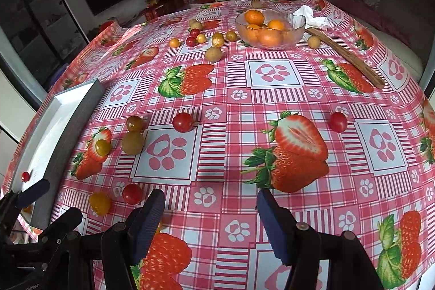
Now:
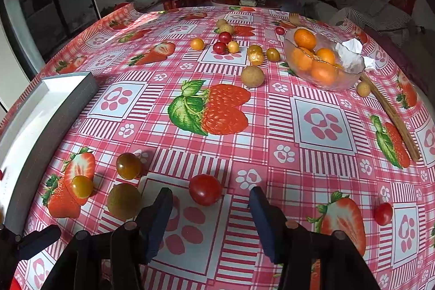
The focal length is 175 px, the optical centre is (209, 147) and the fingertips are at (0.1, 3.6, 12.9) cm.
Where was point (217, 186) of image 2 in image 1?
[190, 118]
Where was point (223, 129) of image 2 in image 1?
[195, 90]
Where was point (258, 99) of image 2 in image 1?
[219, 68]
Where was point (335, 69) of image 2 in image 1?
[279, 32]
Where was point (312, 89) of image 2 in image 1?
[264, 52]
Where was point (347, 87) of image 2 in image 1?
[294, 43]
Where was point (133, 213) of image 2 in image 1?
[140, 150]
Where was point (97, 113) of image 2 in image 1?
[108, 105]
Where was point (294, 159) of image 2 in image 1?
[246, 97]
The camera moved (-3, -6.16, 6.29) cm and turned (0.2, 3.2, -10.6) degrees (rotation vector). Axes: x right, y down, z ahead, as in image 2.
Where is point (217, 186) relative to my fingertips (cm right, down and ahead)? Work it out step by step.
Same point in image 1: (190, 118)
Lens distortion: small
Without the rotation = (190, 118) rotated by (-0.2, -3.2, 10.6) degrees = (186, 115)
Shift in y = 115 - 186 = -71 px
Pixels from centre = 115 - 147 = -32 px
Depth = (focal length × move down - pixels from centre × move ahead) / shift = (175 × (-6.16) - (-32) × 6.29) / (-71) = (-1078 - (-201.28)) / (-71) = -876.72 / (-71) = 12.3 cm
Right of the camera = (x - centre x) × depth / focal length = (217 - 209) × 12.3 / 175 = 0.6 cm
Down from the camera = (y - centre y) × depth / focal length = (186 - 147) × 12.3 / 175 = 2.7 cm
Offset = (right, down, depth) - fingertips = (0.6, 2.7, 12.3) - (0.1, 3.6, 12.9) = (0.5, -0.9, -0.6) cm
Between the fingers? yes
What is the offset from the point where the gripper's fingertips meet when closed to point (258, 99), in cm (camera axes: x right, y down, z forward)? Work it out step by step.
Same point in image 1: (219, 68)
Lens distortion: small
Without the rotation = (219, 68) rotated by (-0.2, -3.2, 10.6) degrees = (223, 71)
Shift in x = 223 - 258 = -35 px
Pixels from centre = 223 - 209 = 14 px
Depth = (focal length × move right - pixels from centre × move ahead) / shift = (175 × (-3) - 14 × 6.29) / (-35) = (-525 - 88.06) / (-35) = -613.06 / (-35) = 17.5 cm
Right of the camera ≈ 5.1 cm
Down from the camera ≈ -5.1 cm
Offset = (right, down, depth) - fingertips = (5.1, -5.1, 17.5) - (0.1, 3.6, 12.9) = (5.0, -8.7, 4.6) cm
Between the fingers? no
